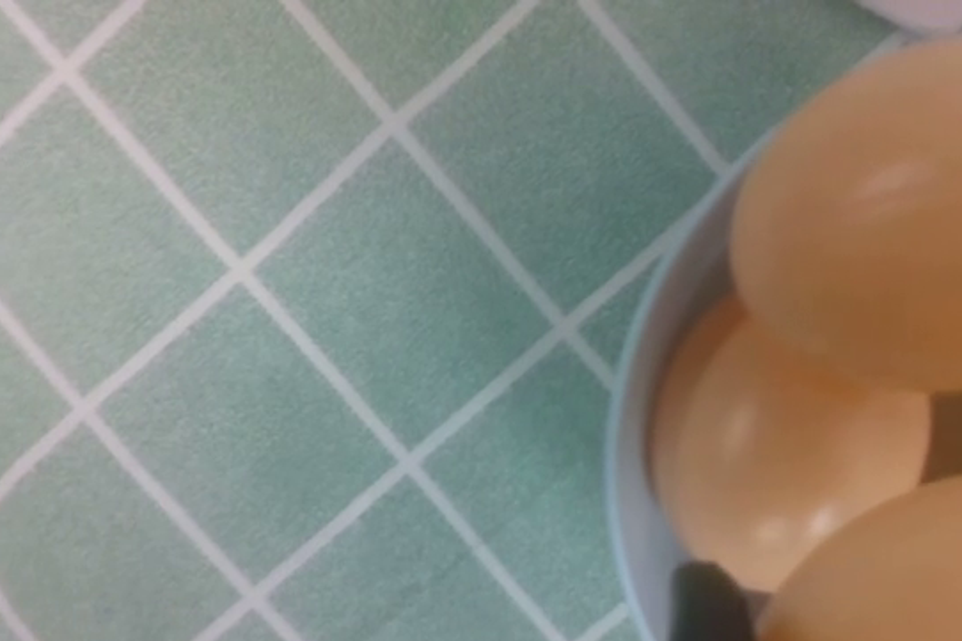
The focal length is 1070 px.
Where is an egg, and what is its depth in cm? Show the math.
Position in the image: (934, 221)
Opposite edges: (932, 43), (932, 389)
Size in pixels = 389 - 43 = 346 px
Actual size: about 4.2 cm
Depth = focal length * actual size / size in pixels = 1070 * 4.2 / 346 = 13.0 cm
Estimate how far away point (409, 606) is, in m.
0.208
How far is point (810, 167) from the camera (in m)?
0.130
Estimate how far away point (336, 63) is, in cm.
19.5
